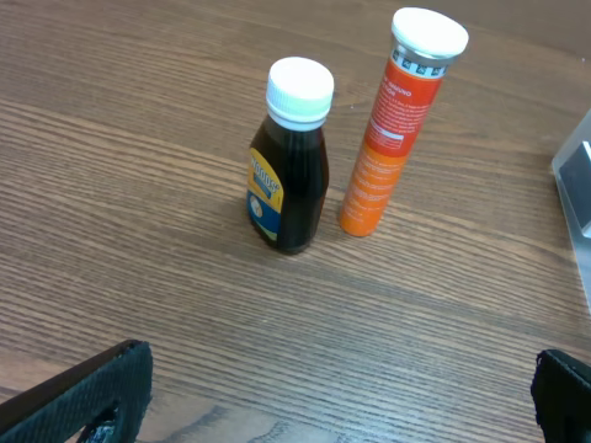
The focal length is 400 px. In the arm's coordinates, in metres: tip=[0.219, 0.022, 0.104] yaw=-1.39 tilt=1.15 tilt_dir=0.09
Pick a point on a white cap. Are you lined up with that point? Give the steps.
White cap: pixel (299, 90)
Spot straight below the gripper: below the picture
Offset right in the picture ≈ -0.017 m
Offset up in the picture ≈ 0.119 m
Picture right, in the arm's axes = (cos(yaw), sin(yaw)) = (cos(-1.39), sin(-1.39)) = (0.180, -0.984)
Picture up, in the arm's axes = (-sin(yaw), cos(yaw)) = (0.984, 0.180)
Move = offset right · picture right + offset up · picture up = -0.017 · (0.180, -0.984) + 0.119 · (0.984, 0.180) = (0.114, 0.038) m
New position = tip + move = (0.219, 0.022) + (0.114, 0.038) = (0.333, 0.060) m
Distance to move = √(0.114² + 0.038²) = 0.120 m
Lined up (within 0.02 m)? 0.120 ≥ 0.02, so no
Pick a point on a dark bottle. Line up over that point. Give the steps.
Dark bottle: pixel (288, 165)
Spot straight below the gripper: below the picture
Offset right in the picture ≈ -0.017 m
Offset up in the picture ≈ 0.114 m
Picture right, in the arm's axes = (cos(yaw), sin(yaw)) = (cos(-1.39), sin(-1.39)) = (0.180, -0.984)
Picture up, in the arm's axes = (-sin(yaw), cos(yaw)) = (0.984, 0.180)
Move = offset right · picture right + offset up · picture up = -0.017 · (0.180, -0.984) + 0.114 · (0.984, 0.180) = (0.109, 0.037) m
New position = tip + move = (0.219, 0.022) + (0.109, 0.037) = (0.328, 0.059) m
Distance to move = √(0.109² + 0.037²) = 0.115 m
Lined up already (within 0.02 m)? 0.115 ≥ 0.02, so no
